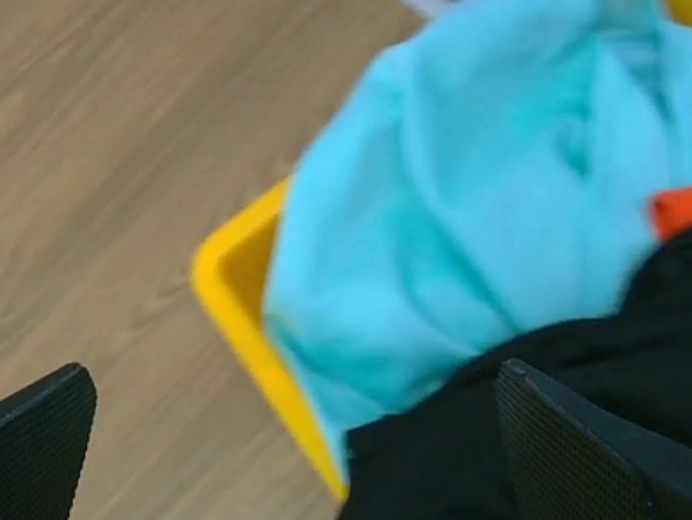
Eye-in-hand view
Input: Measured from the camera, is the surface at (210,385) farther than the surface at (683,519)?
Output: Yes.
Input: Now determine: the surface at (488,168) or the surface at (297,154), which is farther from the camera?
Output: surface at (297,154)
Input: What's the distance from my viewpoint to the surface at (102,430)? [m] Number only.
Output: 0.332
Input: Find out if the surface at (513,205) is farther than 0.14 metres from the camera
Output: Yes.
